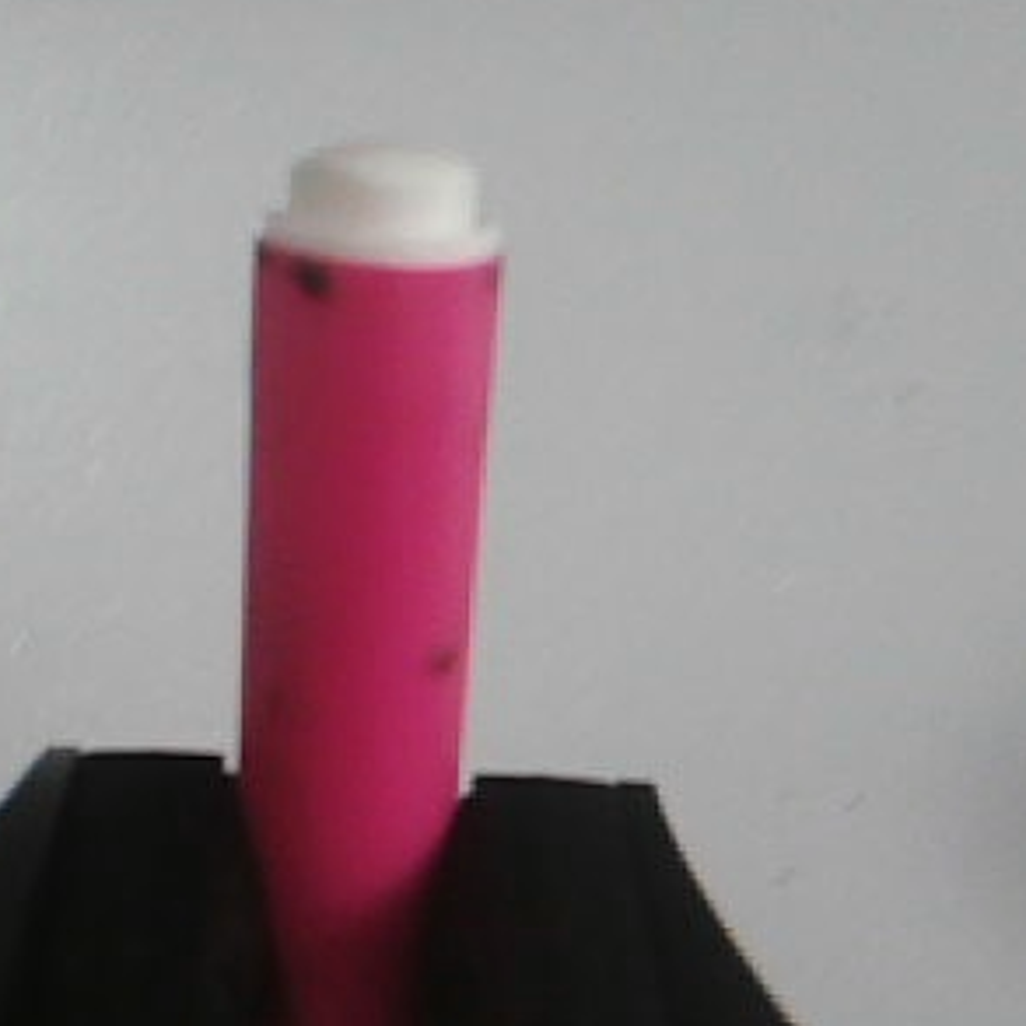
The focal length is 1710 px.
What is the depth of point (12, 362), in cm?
29.4
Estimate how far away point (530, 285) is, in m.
0.303
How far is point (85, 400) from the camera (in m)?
0.293
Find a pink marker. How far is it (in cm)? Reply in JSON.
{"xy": [383, 260], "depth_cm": 9.1}
